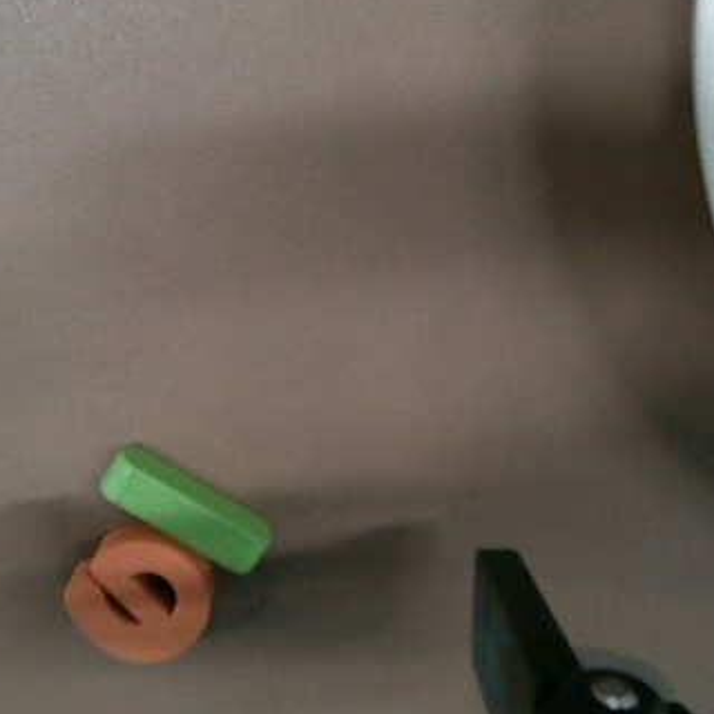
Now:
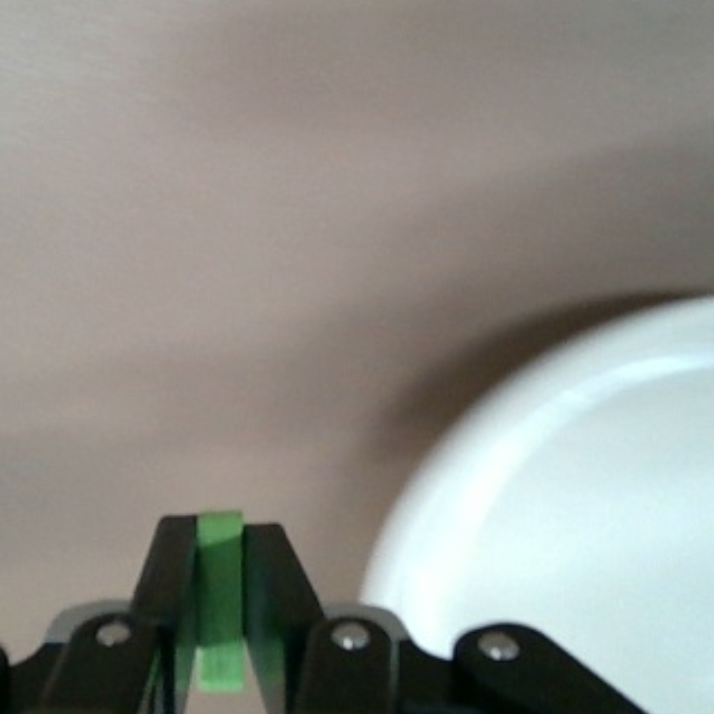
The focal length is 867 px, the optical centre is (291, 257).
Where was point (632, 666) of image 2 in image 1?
out of view
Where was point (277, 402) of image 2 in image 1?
out of view
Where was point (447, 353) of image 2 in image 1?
out of view
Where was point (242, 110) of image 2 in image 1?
out of view
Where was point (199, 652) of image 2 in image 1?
on the gripper
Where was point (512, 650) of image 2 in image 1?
on the gripper
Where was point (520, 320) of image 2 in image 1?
out of view
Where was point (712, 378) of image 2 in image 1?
out of view
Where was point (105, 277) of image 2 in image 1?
out of view
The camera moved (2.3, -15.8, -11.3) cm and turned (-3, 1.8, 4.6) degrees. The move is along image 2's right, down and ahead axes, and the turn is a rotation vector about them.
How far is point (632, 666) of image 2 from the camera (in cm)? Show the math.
Same point in image 1: out of view, so can't triangulate
Depth by eye ≈ 25.6 cm
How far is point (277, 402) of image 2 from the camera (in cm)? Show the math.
Same point in image 1: out of view, so can't triangulate
Depth by eye ≈ 23.8 cm
